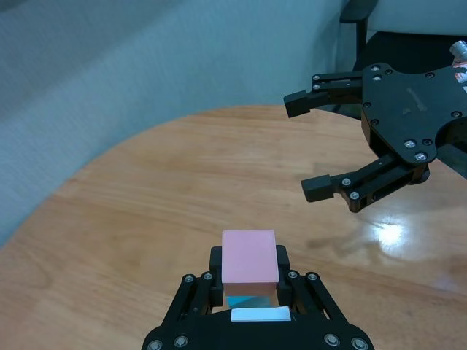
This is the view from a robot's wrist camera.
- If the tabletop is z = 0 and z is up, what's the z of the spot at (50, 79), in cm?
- about 12.8 centimeters
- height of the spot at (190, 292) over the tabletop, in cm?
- about 15.0 centimeters
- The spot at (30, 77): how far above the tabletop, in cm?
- about 14.2 centimeters
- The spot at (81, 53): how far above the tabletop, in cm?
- about 13.3 centimeters
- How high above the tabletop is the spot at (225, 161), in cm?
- about 0.0 centimeters
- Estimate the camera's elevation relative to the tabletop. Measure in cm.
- about 28.2 centimeters
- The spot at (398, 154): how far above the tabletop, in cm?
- about 14.6 centimeters
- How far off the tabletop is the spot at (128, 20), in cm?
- about 13.4 centimeters
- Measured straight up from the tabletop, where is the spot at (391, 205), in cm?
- about 0.0 centimeters
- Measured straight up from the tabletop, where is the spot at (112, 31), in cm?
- about 13.4 centimeters
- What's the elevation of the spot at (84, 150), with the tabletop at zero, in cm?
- about 1.7 centimeters
